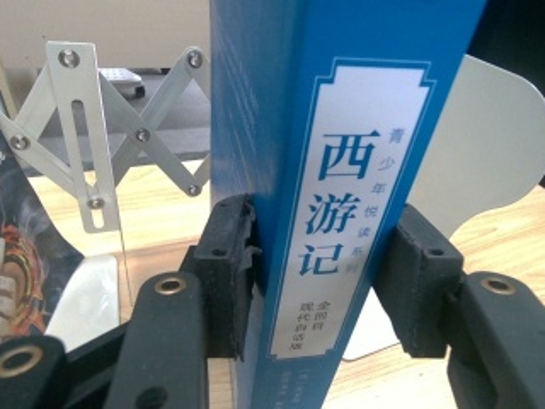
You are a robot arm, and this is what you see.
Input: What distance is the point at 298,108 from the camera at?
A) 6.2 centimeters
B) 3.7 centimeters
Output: A
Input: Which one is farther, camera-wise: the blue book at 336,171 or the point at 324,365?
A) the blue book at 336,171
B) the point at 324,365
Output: B
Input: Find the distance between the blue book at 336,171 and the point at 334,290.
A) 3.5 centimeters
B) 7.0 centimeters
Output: A
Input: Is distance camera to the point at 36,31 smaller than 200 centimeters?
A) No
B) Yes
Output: B
